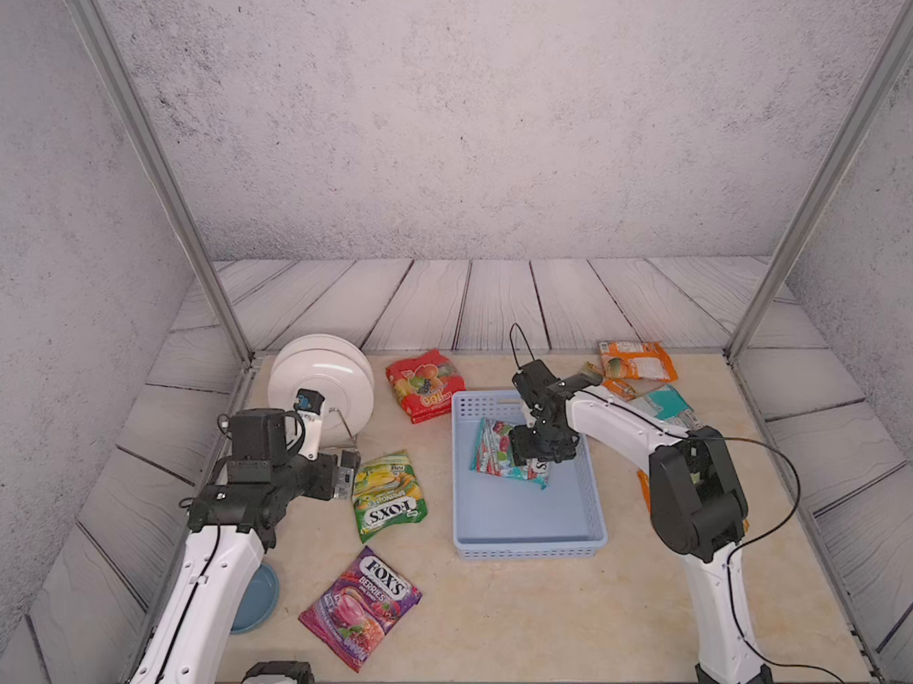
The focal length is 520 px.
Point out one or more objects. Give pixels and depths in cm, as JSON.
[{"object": "teal white candy bag", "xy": [666, 402], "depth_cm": 111.6}, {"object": "green yellow Fox's candy bag", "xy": [389, 494], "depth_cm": 97.1}, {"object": "white plate stack", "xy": [340, 368], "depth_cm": 96.6}, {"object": "blue small plate", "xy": [261, 591], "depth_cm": 86.5}, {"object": "orange candy bag", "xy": [622, 361], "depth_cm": 118.9}, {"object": "purple Fox's candy bag", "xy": [350, 617], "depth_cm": 82.4}]
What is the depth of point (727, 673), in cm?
63.2
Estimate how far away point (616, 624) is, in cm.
84.0
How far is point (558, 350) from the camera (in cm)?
127.1
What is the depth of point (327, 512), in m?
0.968
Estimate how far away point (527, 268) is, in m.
1.089
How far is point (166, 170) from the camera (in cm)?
91.4
